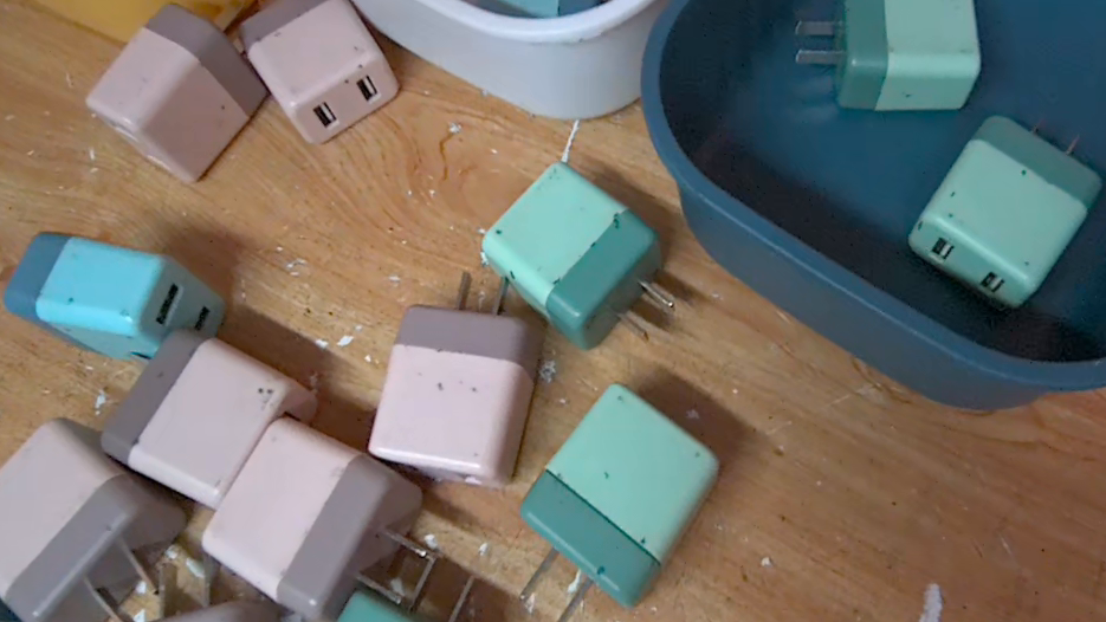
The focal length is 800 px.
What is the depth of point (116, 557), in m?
0.232
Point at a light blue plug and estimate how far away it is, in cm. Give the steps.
Position in the image: (107, 296)
Endpoints: (103, 353), (127, 248)
Size in pixels = sqrt((127 - 103)**2 + (353 - 248)**2) = 108 px
True size ~ 3.2 cm
Distance = focal length * true size / size in pixels = 800 * 3.2 / 108 = 23.7 cm
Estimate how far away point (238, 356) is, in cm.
24.7
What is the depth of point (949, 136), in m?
0.293
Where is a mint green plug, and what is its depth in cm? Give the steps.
Position in the image: (1006, 212)
Endpoints: (961, 281), (1049, 144)
Size in pixels = sqrt((1049 - 961)**2 + (281 - 144)**2) = 163 px
True size ~ 5.0 cm
Distance = focal length * true size / size in pixels = 800 * 5.0 / 163 = 24.5 cm
